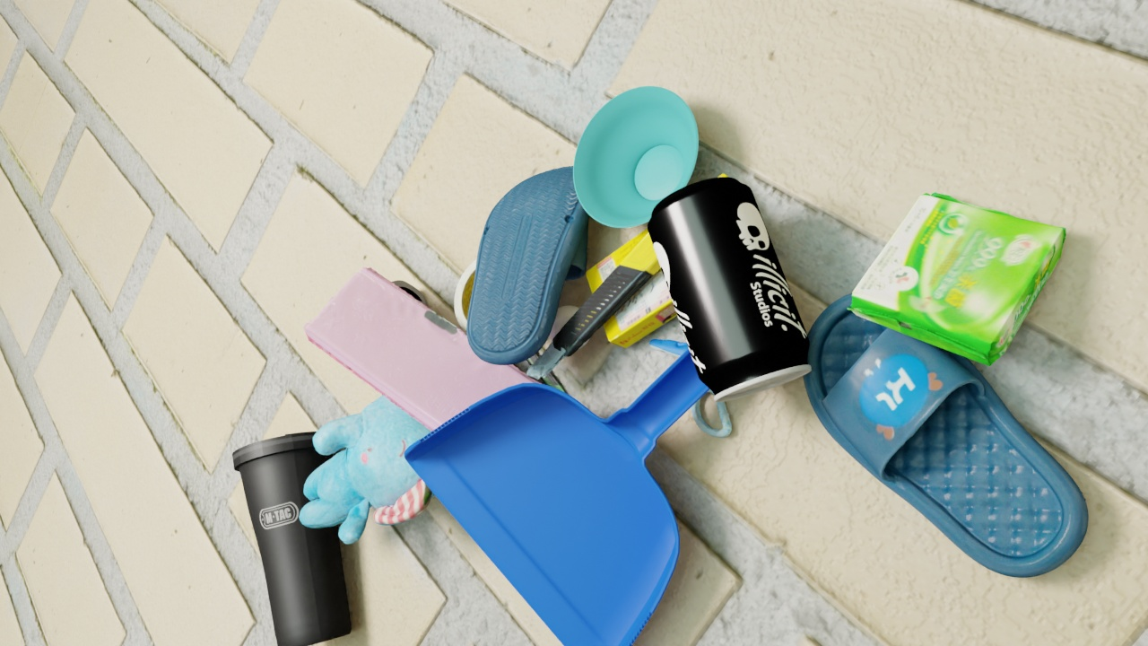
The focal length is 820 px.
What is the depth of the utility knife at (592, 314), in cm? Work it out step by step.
Edges: (526, 372), (653, 247)
True size across the line of sight ≈ 14.8 cm
Size in the image = √((653 - 526)² + (372 - 247)²) = 178 px
Distance from the camera = focal length · true size / size in the image = 820 · 14.8 / 178 = 68.2 cm
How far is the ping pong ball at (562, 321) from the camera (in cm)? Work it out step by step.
Edges: (577, 306), (547, 342)
True size across the line of sight ≈ 4.1 cm
Size in the image = √((577 - 547)² + (342 - 306)²) = 47 px
Distance from the camera = focal length · true size / size in the image = 820 · 4.1 / 47 = 71.5 cm
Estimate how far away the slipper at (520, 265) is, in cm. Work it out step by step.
Edges: (546, 171), (515, 363)
True size across the line of sight ≈ 17.4 cm
Size in the image = √((546 - 515)² + (363 - 171)²) = 194 px
Distance from the camera = focal length · true size / size in the image = 820 · 17.4 / 194 = 73.5 cm
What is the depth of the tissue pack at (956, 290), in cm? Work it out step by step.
Edges: (886, 243), (1035, 301)
True size across the line of sight ≈ 10.4 cm
Size in the image = √((1035 - 886)² + (301 - 243)²) = 160 px
Distance from the camera = focal length · true size / size in the image = 820 · 10.4 / 160 = 53.3 cm
